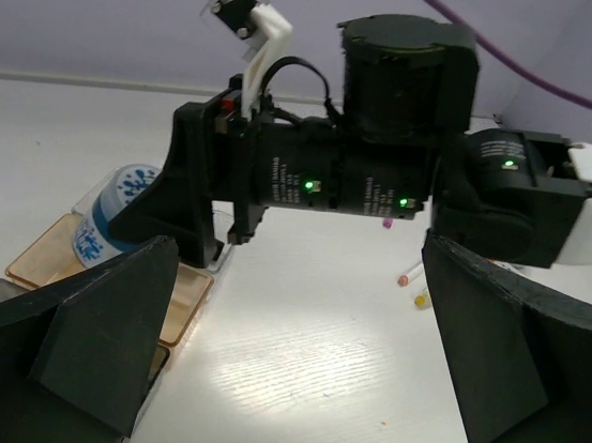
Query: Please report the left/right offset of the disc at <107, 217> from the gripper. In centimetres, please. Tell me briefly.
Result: 13.8 centimetres left.
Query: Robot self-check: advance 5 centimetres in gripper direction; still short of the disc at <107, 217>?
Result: Yes
